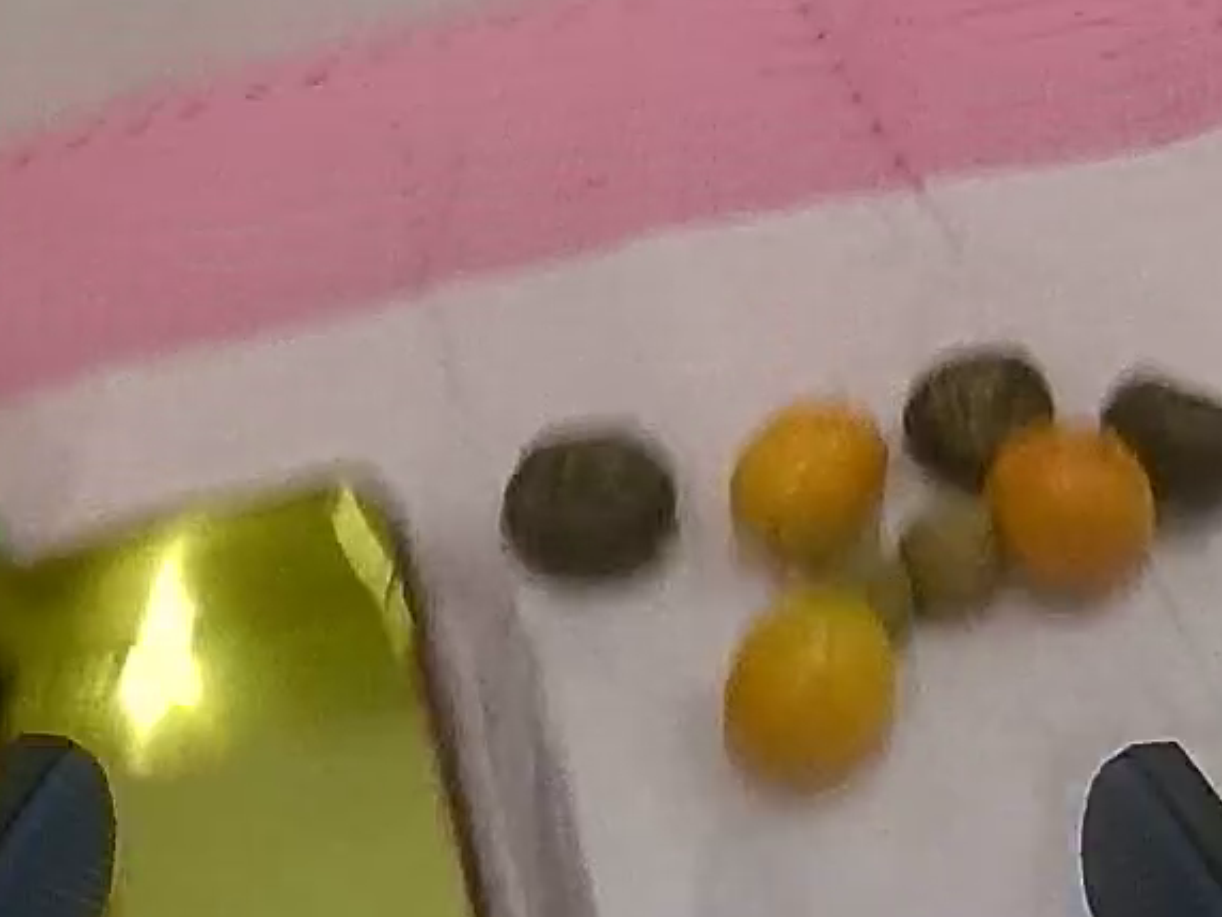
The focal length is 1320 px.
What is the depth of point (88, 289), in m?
0.437
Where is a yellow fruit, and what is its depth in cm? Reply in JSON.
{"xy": [806, 706], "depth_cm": 26.0}
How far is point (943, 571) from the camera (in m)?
0.291
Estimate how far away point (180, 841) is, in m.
0.287
